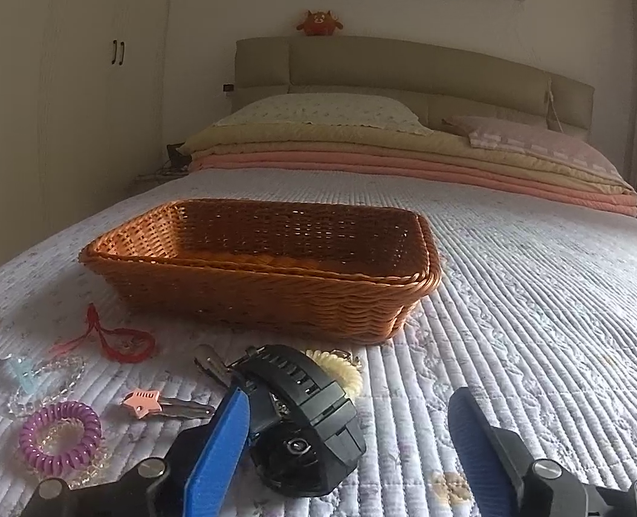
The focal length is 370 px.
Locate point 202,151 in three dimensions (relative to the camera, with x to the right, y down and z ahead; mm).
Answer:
(-407, -378, 1226)

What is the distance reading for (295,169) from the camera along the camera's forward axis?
1189mm

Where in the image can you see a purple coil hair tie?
(62, 436)

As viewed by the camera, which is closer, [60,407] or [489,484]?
[489,484]

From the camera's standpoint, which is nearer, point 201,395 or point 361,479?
point 361,479

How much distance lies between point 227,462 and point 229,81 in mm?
2078

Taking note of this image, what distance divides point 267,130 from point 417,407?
1.135 meters

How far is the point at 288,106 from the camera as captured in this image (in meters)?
1.232

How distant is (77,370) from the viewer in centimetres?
21.7

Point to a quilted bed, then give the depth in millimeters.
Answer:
(535, 335), 271 millimeters

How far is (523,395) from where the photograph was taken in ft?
0.666

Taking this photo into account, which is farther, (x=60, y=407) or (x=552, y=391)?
(x=552, y=391)

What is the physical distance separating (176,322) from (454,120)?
1.430 m

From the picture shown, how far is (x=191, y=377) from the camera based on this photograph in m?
0.220

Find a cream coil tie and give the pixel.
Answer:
(337, 367)

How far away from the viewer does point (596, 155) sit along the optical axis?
114.2cm

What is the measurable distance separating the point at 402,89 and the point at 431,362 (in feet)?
5.402

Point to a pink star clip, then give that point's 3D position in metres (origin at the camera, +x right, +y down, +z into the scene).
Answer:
[144,401], at (-0.100, 0.077, 0.183)

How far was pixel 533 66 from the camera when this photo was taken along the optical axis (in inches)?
62.04

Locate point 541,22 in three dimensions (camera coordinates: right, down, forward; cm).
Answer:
(115.8, -136.2, 147.3)

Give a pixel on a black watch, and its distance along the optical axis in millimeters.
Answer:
(305, 418), 128 millimeters

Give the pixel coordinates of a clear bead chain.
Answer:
(45,380)

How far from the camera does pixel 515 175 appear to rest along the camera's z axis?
3.708 ft
